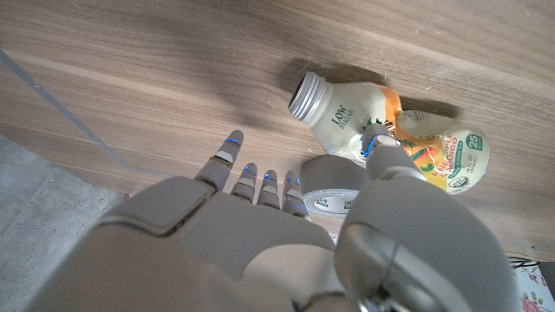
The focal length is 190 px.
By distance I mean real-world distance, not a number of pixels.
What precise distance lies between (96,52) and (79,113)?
14.7 centimetres

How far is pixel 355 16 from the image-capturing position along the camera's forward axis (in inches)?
5.38

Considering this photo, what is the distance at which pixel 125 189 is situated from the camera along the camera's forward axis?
0.599 metres

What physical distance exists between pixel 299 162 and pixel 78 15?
0.276 m

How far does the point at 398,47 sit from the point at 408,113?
0.068 m

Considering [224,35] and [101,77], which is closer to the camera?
[224,35]

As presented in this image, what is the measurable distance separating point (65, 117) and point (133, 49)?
0.224 m

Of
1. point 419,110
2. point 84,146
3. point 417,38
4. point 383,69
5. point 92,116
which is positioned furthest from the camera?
point 84,146

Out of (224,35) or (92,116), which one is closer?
(224,35)

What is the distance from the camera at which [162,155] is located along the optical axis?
1.177 ft

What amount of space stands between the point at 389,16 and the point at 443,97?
0.319 ft

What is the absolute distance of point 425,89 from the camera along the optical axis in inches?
6.94

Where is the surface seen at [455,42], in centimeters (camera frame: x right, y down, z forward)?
(12.8, -8.2, 14.1)

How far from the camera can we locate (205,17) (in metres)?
0.150

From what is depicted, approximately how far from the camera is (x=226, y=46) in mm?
167

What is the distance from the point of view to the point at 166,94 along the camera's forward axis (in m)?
0.226

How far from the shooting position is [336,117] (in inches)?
6.23

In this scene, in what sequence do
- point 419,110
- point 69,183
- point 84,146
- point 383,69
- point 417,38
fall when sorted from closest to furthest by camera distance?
point 417,38
point 383,69
point 419,110
point 84,146
point 69,183

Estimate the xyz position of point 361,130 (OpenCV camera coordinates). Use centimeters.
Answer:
(6.4, -2.4, 15.5)

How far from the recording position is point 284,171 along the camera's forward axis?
34.6cm

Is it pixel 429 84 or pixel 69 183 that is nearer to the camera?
pixel 429 84

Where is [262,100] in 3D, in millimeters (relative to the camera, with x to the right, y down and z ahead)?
(-21, -63, 214)

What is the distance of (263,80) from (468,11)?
0.509 feet
